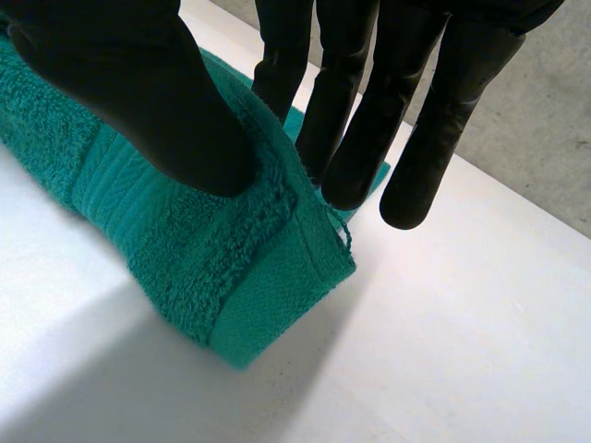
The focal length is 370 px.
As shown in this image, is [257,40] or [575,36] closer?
[575,36]

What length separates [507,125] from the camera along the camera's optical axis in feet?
1.85

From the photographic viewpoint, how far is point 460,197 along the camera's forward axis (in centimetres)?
46.1

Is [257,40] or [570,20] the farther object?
[257,40]

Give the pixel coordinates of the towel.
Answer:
(185, 240)

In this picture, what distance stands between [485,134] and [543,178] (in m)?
0.11

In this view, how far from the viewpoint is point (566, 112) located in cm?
52.3

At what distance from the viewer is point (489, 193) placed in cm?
52.1

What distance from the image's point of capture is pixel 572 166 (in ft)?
1.78

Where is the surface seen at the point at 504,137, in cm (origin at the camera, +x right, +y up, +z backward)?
(33.6, 12.9, -57.1)

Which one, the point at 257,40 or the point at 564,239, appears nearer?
the point at 564,239

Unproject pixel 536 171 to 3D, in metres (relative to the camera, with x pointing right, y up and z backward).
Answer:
(0.385, 0.074, -0.566)

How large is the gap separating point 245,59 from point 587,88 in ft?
1.60

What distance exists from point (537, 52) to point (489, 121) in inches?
4.27

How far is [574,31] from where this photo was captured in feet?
1.60

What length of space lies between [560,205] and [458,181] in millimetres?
201

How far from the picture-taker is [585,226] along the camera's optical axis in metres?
0.56

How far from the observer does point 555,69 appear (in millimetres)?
512
